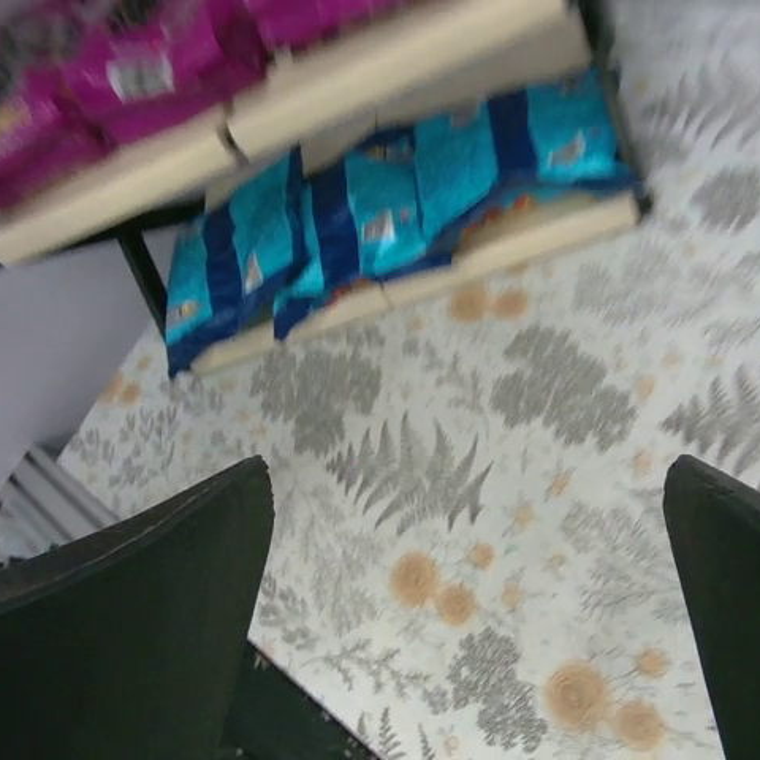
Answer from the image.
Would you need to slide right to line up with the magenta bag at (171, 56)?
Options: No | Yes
No
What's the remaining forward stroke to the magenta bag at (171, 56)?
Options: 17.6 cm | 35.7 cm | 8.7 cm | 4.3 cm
35.7 cm
